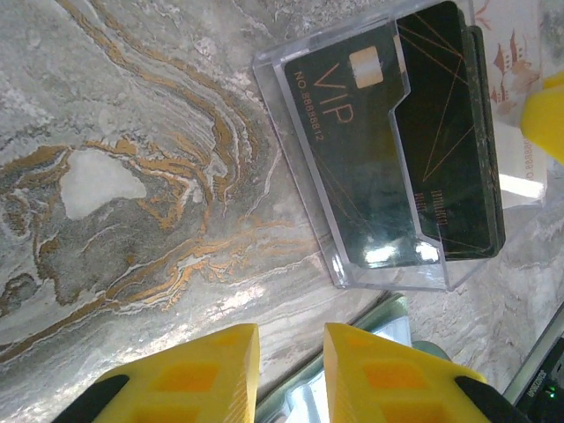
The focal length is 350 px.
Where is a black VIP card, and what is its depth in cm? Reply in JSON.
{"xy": [345, 84], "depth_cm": 11.5}
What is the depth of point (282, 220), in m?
0.137
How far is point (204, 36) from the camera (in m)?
0.109
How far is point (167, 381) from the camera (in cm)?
6.7
